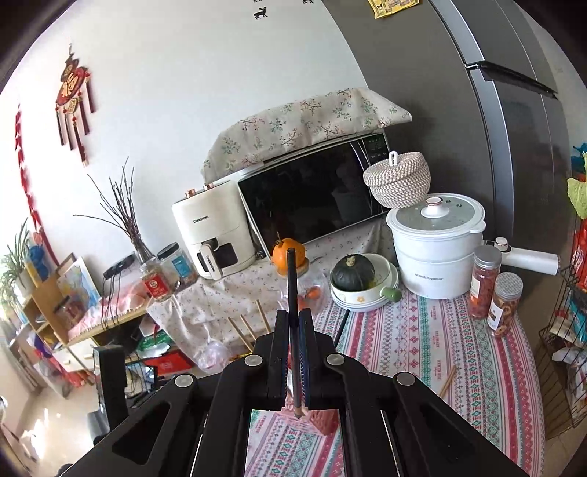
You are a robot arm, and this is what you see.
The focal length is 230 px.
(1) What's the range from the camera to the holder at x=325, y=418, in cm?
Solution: 29.2 cm, roughly.
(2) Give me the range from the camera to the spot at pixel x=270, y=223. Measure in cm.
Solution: It's about 62.6 cm away.
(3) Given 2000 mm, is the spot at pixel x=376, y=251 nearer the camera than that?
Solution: Yes
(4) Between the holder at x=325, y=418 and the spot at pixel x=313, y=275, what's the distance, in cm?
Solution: Close to 34.1 cm.
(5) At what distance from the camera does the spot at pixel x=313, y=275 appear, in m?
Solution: Close to 0.558 m.
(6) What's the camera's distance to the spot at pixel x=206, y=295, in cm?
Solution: About 72.7 cm.
